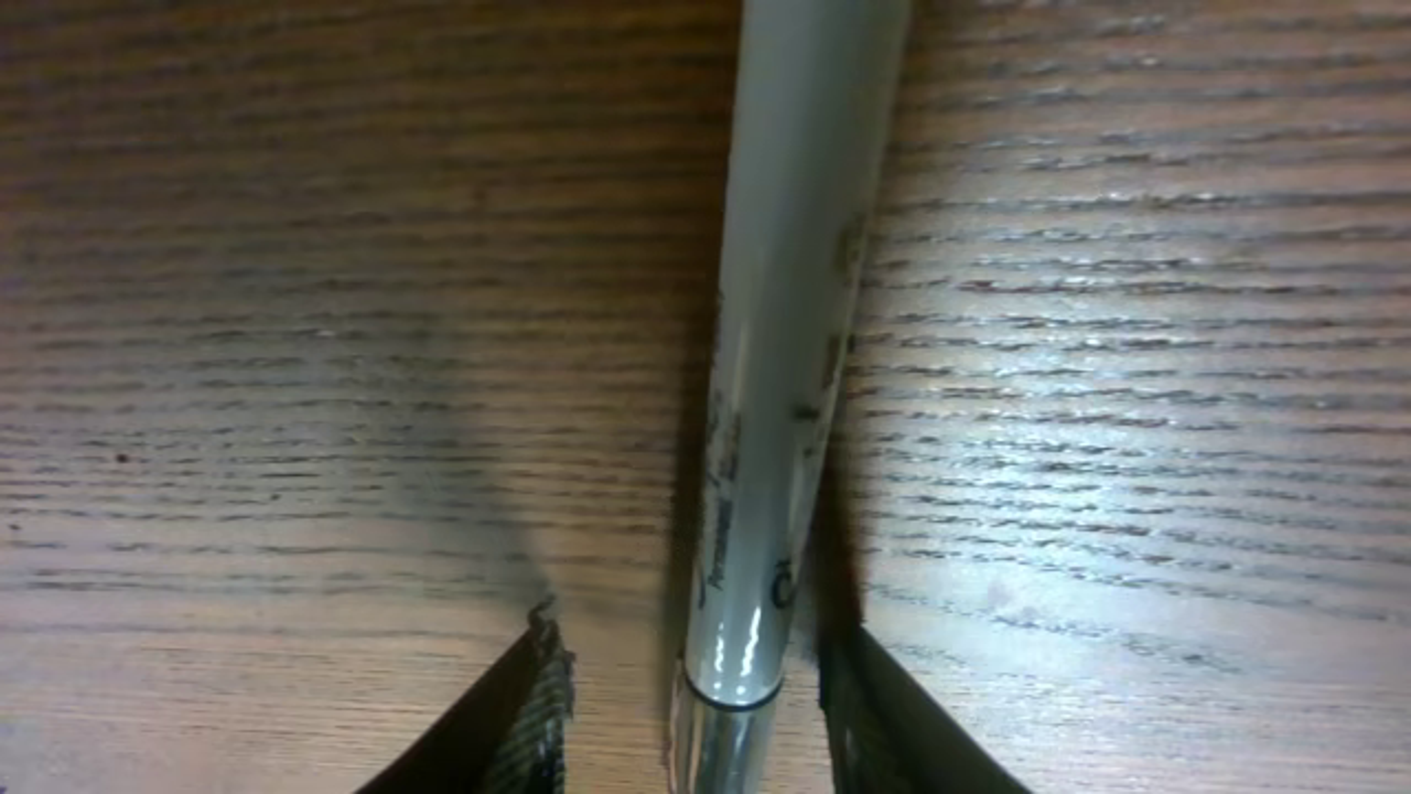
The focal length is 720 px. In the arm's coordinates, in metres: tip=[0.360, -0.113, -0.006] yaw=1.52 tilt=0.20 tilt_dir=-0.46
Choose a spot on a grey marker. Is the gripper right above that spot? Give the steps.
Grey marker: pixel (785, 331)
Spot straight below the gripper: (697, 657)
Offset right in the picture ≈ 0.007 m
Offset up in the picture ≈ 0.051 m
Picture right, in the arm's axes = (cos(yaw), sin(yaw)) = (cos(1.52), sin(1.52)) = (0.051, 0.999)
Picture up, in the arm's axes = (-sin(yaw), cos(yaw)) = (-0.999, 0.051)
Move = offset right × picture right + offset up × picture up = 0.007 × (0.051, 0.999) + 0.051 × (-0.999, 0.051) = (-0.051, 0.010) m
Goal = tip + move = (0.360, -0.113) + (-0.051, 0.010) = (0.309, -0.103) m
Length of the move = √((-0.051)² + 0.010²) = 0.052 m
Lined up (within 0.02 m)? 0.052 ≥ 0.02, so no
